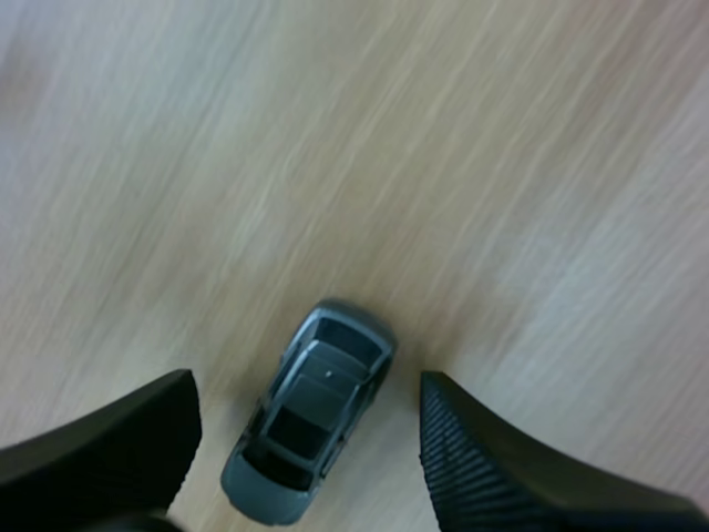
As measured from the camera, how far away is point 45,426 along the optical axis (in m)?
0.14

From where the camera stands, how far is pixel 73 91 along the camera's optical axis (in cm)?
11.3

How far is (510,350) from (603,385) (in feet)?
0.10

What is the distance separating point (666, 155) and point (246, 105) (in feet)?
0.36

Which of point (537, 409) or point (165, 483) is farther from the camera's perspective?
point (537, 409)

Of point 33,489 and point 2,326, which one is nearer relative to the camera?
point 33,489

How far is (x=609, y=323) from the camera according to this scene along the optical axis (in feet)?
0.39

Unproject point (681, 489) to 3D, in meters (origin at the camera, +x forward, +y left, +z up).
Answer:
(0.129, -0.099, -0.067)

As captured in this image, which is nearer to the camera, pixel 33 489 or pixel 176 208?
pixel 33 489

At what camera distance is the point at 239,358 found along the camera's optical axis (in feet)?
0.42

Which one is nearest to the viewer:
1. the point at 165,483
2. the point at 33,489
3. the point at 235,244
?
the point at 33,489

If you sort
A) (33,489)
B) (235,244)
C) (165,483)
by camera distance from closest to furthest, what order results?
(33,489) → (165,483) → (235,244)

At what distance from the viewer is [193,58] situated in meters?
0.11

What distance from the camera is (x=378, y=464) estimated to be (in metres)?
0.13

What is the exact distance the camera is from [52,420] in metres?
0.14

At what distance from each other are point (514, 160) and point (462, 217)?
0.02m

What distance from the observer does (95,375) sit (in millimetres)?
132

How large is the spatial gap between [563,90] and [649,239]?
47 millimetres

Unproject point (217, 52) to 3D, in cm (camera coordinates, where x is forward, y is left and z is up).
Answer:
(10.9, 3.6, 5.6)

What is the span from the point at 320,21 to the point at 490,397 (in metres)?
0.11

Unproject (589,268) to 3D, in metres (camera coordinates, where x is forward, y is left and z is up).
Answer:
(0.117, -0.064, 0.000)

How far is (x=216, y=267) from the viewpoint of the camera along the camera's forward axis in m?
0.12

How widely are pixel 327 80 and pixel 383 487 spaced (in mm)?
121
